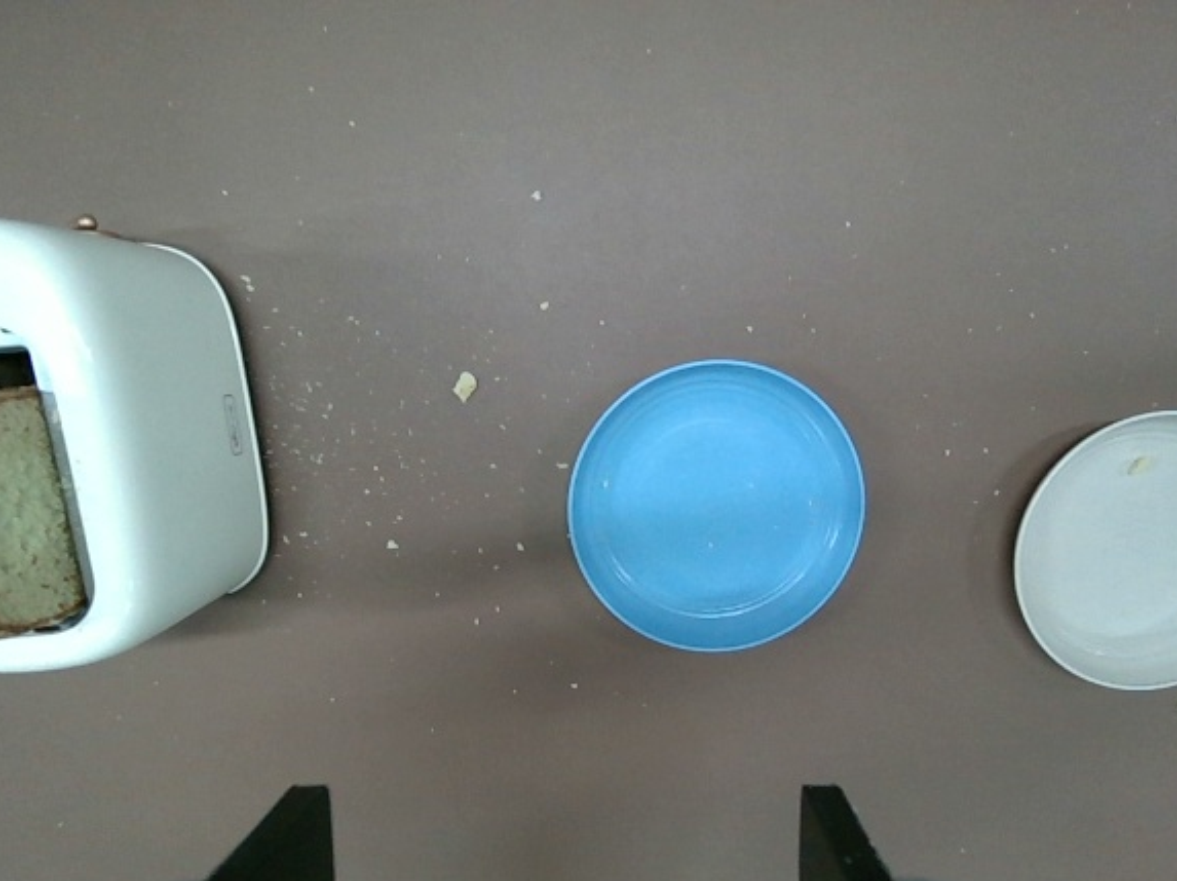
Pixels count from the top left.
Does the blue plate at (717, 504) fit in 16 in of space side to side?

Yep.

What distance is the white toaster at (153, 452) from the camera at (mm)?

Somewhere near 409 mm.

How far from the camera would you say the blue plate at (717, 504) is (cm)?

Depth: 55.1 cm.

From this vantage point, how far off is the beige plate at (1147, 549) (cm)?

Around 54.4 cm.

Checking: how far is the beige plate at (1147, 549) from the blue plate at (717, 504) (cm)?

~29.8 cm

